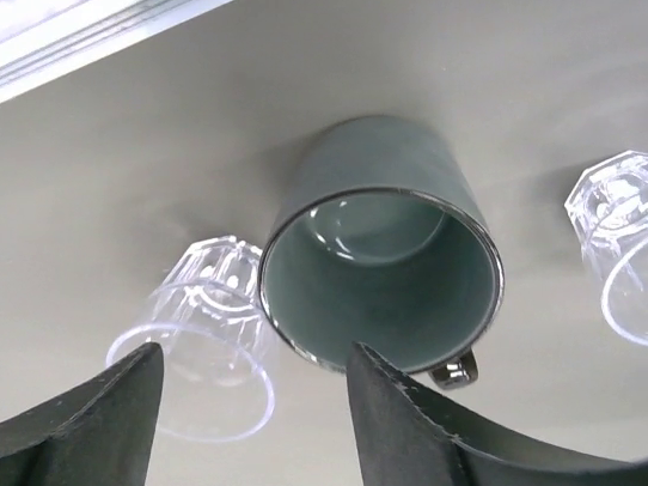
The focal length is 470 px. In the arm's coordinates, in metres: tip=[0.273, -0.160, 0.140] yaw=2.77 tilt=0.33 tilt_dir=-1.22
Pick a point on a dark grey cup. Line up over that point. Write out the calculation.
Dark grey cup: at (380, 251)
Where the gripper would land: (275, 285)
Error right in the picture ≈ 0.043 m
Error up in the picture ≈ -0.028 m (measured in the arm's xy plane; from this camera angle, the point appears above the landing spot)
Picture right, in the arm's axes = (cos(yaw), sin(yaw)) = (cos(2.77), sin(2.77)) = (-0.932, 0.363)
Picture up, in the arm's axes = (-sin(yaw), cos(yaw)) = (-0.363, -0.932)
Move = error right * picture right + error up * picture up = 0.043 * (-0.932, 0.363) + (-0.028) * (-0.363, -0.932) = (-0.030, 0.042) m
Target = tip + move = (0.273, -0.160) + (-0.030, 0.042) = (0.243, -0.118) m
Distance to move = sqrt((-0.030)^2 + 0.042^2) = 0.052 m
Already lined up (within 0.02 m)? 0.052 >= 0.02, so no
